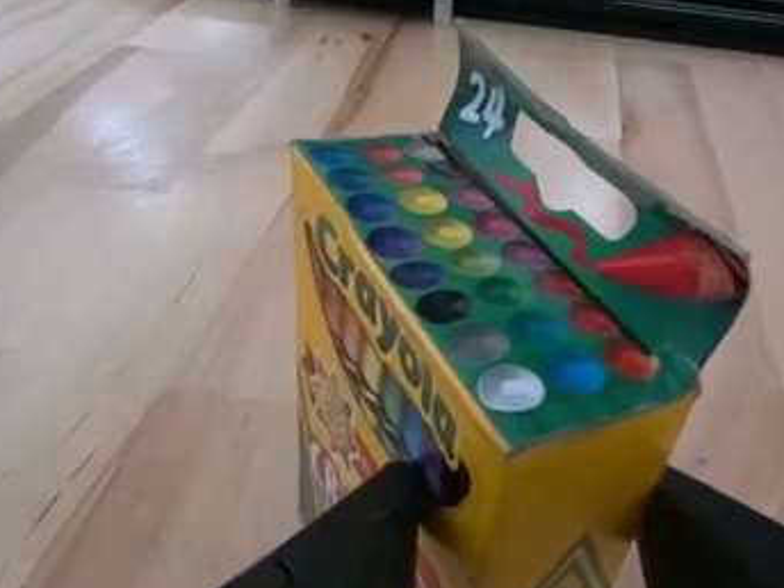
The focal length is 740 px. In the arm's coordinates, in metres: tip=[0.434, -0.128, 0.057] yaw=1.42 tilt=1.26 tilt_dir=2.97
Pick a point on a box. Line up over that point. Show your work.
Box: pixel (511, 331)
Spot straight below the gripper: (532, 502)
Offset right in the picture ≈ -0.006 m
Offset up in the picture ≈ 0.001 m
Picture right, in the arm's axes = (cos(yaw), sin(yaw)) = (cos(1.42), sin(1.42)) = (0.150, 0.989)
Picture up, in the arm's axes = (-sin(yaw), cos(yaw)) = (-0.989, 0.150)
Move = offset right × picture right + offset up × picture up = -0.006 × (0.150, 0.989) + 0.001 × (-0.989, 0.150) = (-0.002, -0.006) m
Goal = tip + move = (0.434, -0.128) + (-0.002, -0.006) = (0.432, -0.134) m
Distance to move = √((-0.002)² + (-0.006)²) = 0.006 m
Lined up before the move (within 0.02 m)? 0.006 < 0.02, so yes
